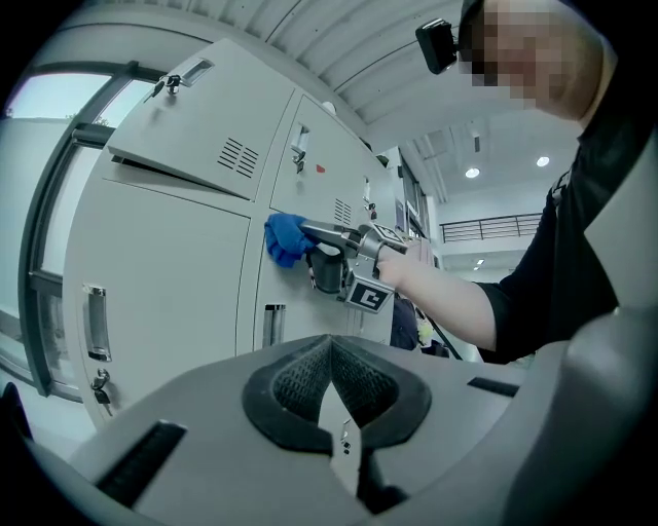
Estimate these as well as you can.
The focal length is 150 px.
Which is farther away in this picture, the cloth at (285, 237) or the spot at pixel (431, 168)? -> spot at pixel (431, 168)
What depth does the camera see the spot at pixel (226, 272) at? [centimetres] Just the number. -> 22.1
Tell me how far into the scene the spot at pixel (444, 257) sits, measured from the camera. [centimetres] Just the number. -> 470.6
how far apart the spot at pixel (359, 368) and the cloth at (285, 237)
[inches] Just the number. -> 7.7
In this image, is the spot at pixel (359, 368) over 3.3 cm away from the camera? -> yes
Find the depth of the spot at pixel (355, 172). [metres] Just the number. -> 0.495
